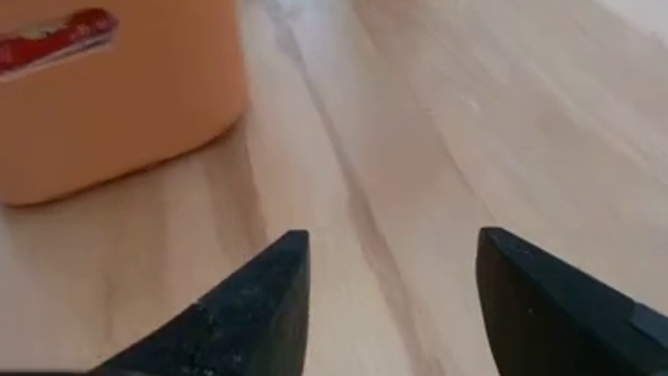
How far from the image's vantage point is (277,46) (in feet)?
1.252

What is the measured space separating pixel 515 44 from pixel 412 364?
0.691 ft

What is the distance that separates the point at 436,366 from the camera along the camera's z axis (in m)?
0.204

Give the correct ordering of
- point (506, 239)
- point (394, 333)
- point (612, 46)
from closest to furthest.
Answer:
point (506, 239) < point (394, 333) < point (612, 46)

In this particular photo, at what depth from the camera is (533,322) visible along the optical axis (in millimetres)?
83

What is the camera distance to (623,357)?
2.46 inches

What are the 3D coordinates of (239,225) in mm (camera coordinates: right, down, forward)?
(-43, 17, 269)

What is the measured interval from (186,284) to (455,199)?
0.396 ft

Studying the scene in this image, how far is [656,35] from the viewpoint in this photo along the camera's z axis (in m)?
0.321

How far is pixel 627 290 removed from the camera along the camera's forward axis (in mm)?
212

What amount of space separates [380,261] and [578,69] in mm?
162

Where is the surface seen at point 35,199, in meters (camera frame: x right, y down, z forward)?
(-0.150, 0.006, 0.293)

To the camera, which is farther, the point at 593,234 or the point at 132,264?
the point at 132,264

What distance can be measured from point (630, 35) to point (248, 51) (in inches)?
9.18

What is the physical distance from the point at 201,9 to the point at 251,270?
0.660 feet

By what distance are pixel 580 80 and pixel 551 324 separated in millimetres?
258

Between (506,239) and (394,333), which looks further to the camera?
(394,333)

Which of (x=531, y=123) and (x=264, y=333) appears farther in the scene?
(x=531, y=123)

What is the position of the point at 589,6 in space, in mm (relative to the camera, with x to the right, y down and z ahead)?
(158, -113, 355)

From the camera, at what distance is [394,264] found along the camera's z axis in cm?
23.8

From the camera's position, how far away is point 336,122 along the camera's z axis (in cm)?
31.2

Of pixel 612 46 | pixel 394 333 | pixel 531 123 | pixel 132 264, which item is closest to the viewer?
pixel 394 333

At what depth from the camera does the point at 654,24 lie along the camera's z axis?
1.077 feet
